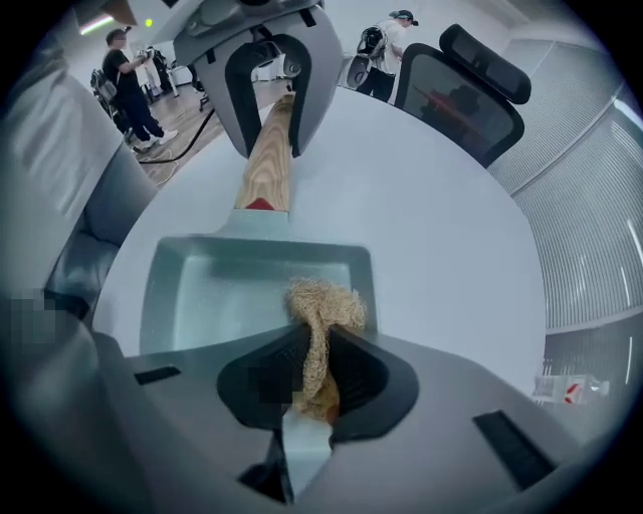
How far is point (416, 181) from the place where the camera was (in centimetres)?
19.1

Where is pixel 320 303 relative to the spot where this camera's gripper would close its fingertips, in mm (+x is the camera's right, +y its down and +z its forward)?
(5, -14, 10)

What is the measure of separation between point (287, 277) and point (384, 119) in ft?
1.243

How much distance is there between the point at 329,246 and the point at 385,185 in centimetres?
13.3

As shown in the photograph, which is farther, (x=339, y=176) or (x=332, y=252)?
(x=339, y=176)

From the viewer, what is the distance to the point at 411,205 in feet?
0.566

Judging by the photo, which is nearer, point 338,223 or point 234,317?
point 234,317

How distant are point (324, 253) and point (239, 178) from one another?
136mm

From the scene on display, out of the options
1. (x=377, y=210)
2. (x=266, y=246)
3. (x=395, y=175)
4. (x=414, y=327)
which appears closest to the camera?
(x=266, y=246)

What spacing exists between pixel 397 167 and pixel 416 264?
0.488 feet

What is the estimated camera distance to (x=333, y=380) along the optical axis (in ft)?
0.293

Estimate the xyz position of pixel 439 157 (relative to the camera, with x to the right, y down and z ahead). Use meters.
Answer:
(0.245, -0.206, 0.241)

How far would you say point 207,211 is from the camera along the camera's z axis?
0.134m

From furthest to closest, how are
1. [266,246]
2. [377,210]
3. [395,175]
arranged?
[395,175]
[377,210]
[266,246]

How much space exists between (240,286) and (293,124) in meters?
0.133

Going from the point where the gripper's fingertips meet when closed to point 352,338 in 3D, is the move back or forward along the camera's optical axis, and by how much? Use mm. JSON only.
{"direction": "back", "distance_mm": 27}

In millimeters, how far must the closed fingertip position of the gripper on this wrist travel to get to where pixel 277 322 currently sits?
27

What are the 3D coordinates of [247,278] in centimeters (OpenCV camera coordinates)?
(-6.1, 1.9, 11.5)

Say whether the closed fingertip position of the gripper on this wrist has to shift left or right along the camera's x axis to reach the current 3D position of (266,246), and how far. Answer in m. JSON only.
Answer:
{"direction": "left", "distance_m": 0.032}

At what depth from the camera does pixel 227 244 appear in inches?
3.78

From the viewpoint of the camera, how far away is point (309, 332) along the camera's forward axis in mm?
103

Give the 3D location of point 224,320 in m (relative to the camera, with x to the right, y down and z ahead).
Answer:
(-0.077, 0.052, 0.101)

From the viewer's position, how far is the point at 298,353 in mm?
86

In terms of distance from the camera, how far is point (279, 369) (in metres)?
0.065

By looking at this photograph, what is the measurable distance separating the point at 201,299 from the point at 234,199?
10.4cm

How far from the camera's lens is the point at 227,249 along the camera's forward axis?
102mm

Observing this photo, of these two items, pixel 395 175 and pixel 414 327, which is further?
pixel 395 175
